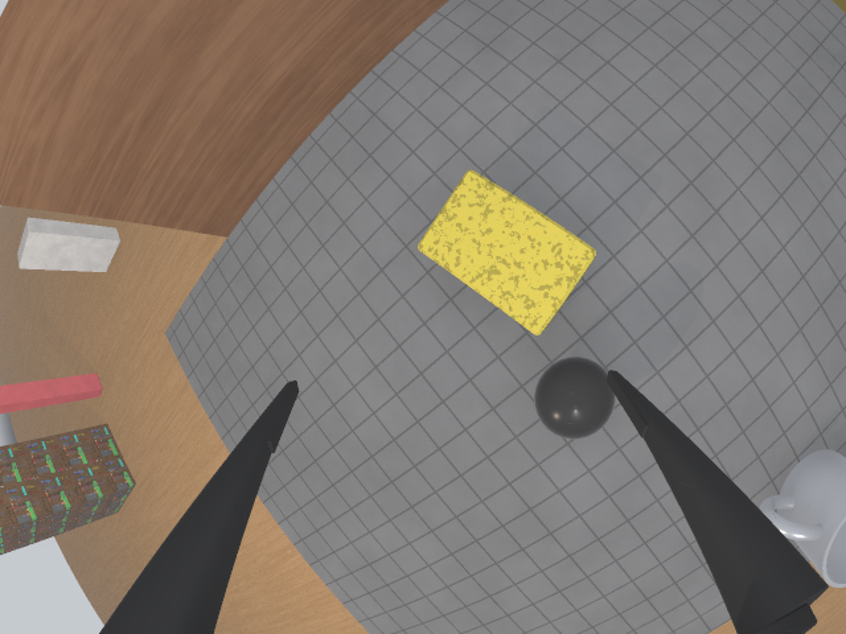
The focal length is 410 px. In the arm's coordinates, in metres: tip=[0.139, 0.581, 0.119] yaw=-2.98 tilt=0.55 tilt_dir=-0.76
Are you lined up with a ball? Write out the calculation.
Ball: pixel (574, 398)
Spot straight below the gripper: (514, 344)
Gap right in the picture: about 0.040 m
Gap up in the picture: about -0.026 m
Picture right, in the arm's axes = (cos(yaw), sin(yaw)) = (cos(-2.98), sin(-2.98)) = (-0.987, -0.161)
Picture up, in the arm's axes = (-sin(yaw), cos(yaw)) = (0.161, -0.987)
Move = gap right * picture right + gap up * picture up = 0.040 * (-0.987, -0.161) + (-0.026) * (0.161, -0.987) = (-0.044, 0.019) m
New position = tip + move = (0.139, 0.581) + (-0.044, 0.019) = (0.095, 0.600) m
Length of the move = sqrt((-0.044)^2 + 0.019^2) = 0.048 m
Lined up (within 0.02 m)? 0.048 >= 0.02, so no
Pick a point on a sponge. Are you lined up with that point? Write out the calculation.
Sponge: pixel (506, 251)
Spot straight below the gripper: (514, 344)
Gap right in the picture: about 0.001 m
Gap up in the picture: about 0.059 m
Picture right, in the arm's axes = (cos(yaw), sin(yaw)) = (cos(-2.98), sin(-2.98)) = (-0.987, -0.161)
Picture up, in the arm's axes = (-sin(yaw), cos(yaw)) = (0.161, -0.987)
Move = gap right * picture right + gap up * picture up = 0.001 * (-0.987, -0.161) + 0.059 * (0.161, -0.987) = (0.009, -0.058) m
New position = tip + move = (0.139, 0.581) + (0.009, -0.058) = (0.148, 0.523) m
Length of the move = sqrt(0.009^2 + (-0.058)^2) = 0.059 m
Lined up (within 0.02 m)? 0.059 >= 0.02, so no
